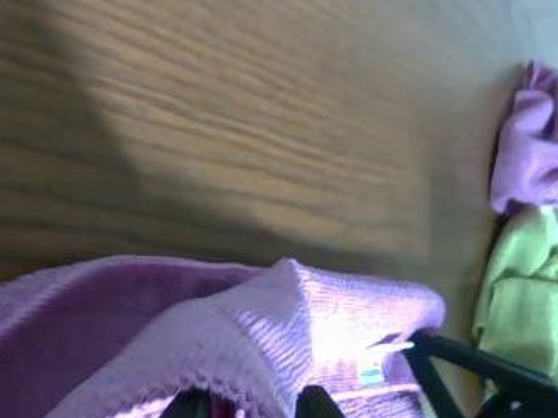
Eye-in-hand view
Distance of point (530, 225) from camera < 40 centimetres? Return a boolean.
False
Point (327, 299) closer than point (48, 115)? Return a boolean.
False
Compute the depth of point (331, 364) in camera coordinates. Measure in cm.
27.1
What is the distance between point (331, 364) and point (327, 299), measured point to point (cm)?
4.1
I'd like the distance from the camera to point (265, 140). Measure in cm.
24.3
